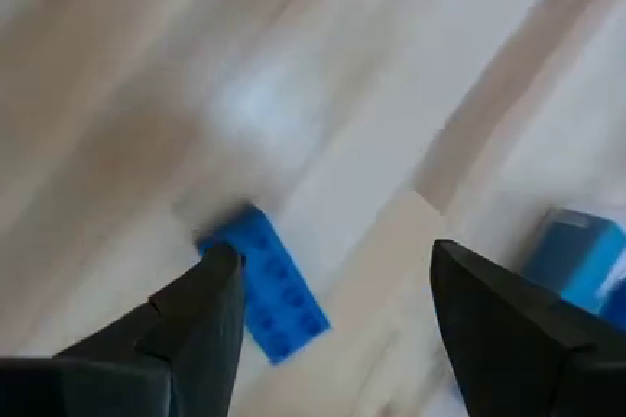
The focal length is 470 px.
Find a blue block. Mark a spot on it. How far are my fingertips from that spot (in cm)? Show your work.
Where the fingertips would meet: pixel (336, 265), depth ≈ 10.9 cm
Blue block: pixel (285, 317), depth ≈ 20.5 cm
Forward = object depth − fingertip depth = 20.5 − 10.9 = 9.6 cm
Right of the fingertips ≈ -1.3 cm
Down from the fingertips ≈ 3.9 cm
Total distance = √(forward² + right² + down²) = √(9.6² + (-1.3)² + 3.9²) = 10.4 cm
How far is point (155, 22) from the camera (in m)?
0.186
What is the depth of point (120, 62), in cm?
18.4
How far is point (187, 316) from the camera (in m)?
0.070
